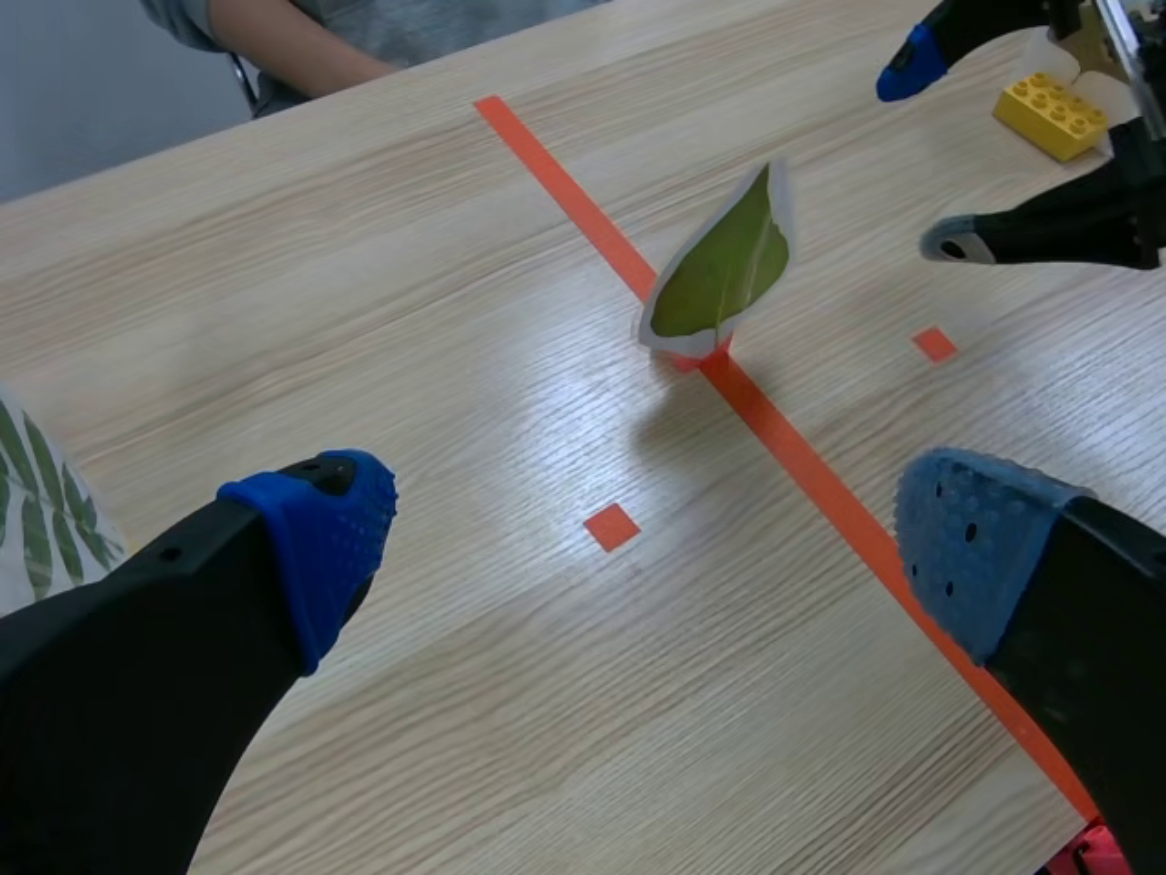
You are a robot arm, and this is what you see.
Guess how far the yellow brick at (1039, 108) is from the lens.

approximately 46.4 cm

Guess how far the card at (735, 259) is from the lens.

approximately 32.1 cm

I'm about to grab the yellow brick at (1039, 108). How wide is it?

approximately 3.9 cm

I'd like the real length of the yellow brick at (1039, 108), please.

approximately 6.4 cm

